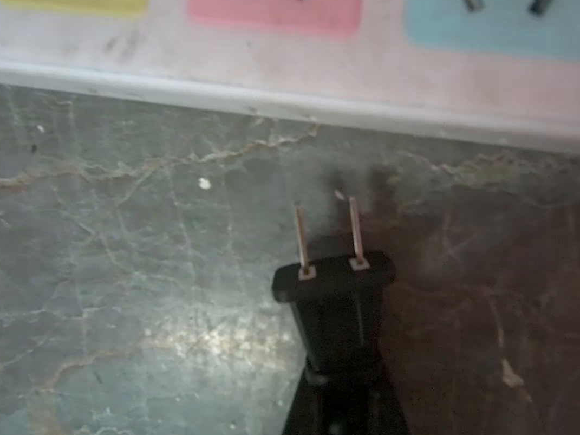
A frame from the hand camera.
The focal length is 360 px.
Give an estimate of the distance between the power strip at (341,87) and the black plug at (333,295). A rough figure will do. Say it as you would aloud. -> forty-two millimetres
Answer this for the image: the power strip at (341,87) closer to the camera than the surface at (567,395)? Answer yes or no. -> yes
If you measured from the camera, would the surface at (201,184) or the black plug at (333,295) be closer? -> the black plug at (333,295)
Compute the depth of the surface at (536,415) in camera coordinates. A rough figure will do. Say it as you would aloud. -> eighty-nine millimetres
